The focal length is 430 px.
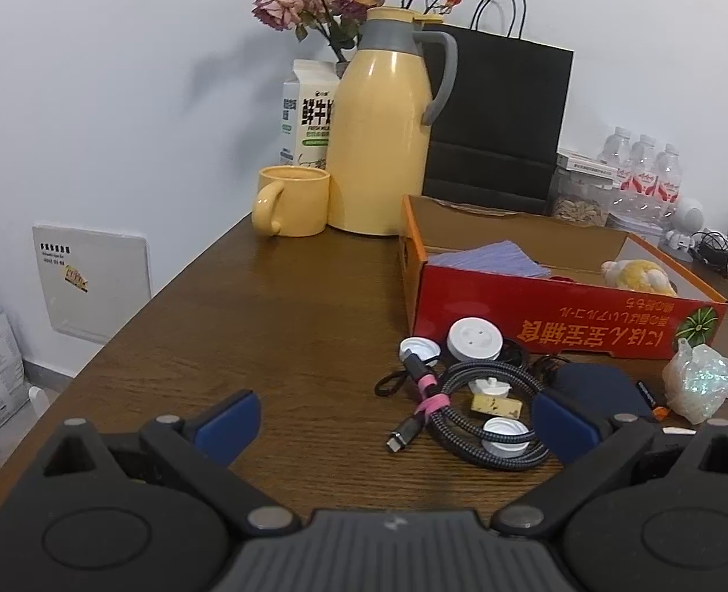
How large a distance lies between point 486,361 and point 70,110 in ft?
3.501

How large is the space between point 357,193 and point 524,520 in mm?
526

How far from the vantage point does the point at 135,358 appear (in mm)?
289

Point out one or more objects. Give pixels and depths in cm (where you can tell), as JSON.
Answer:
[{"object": "table", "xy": [263, 341], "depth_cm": 33.2}, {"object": "coiled cable", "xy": [442, 429]}]

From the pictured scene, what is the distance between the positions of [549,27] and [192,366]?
801 mm

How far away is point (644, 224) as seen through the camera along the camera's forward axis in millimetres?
650

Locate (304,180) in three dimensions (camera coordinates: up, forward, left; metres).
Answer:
(0.142, 0.516, 0.075)

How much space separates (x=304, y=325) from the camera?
1.175 ft

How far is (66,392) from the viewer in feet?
0.791

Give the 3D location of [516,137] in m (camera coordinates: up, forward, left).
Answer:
(0.260, 0.634, -0.246)

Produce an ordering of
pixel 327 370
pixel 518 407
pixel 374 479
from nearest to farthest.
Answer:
pixel 374 479
pixel 518 407
pixel 327 370

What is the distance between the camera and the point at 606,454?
0.243 ft

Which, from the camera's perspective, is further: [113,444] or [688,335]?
[688,335]

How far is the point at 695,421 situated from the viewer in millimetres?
247

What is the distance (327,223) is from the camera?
0.593 meters

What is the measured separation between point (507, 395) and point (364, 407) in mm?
104

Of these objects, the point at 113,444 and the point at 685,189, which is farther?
the point at 685,189

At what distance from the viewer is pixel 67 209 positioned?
0.900 metres
